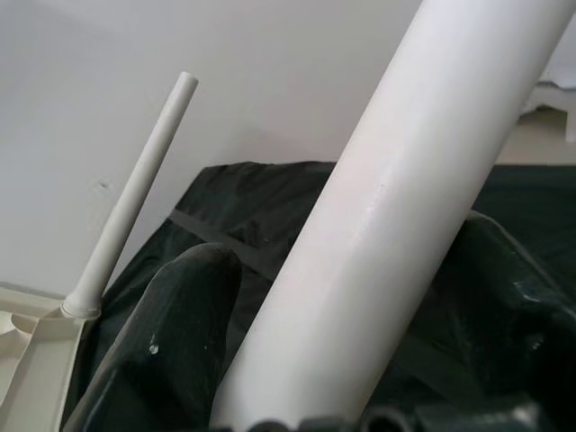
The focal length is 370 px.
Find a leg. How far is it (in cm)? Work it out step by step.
Position in the image: (378, 226)
Edges: (329, 178), (451, 243)
Size in the image = √((451 - 329)² + (243 - 178)²) = 138 px
Actual size ≈ 3.0 cm
Depth = focal length × actual size / size in the image = 370 × 3.0 / 138 = 8.0 cm
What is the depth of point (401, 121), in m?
0.08
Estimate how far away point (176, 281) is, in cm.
7.3
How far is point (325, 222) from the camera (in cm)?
8.1
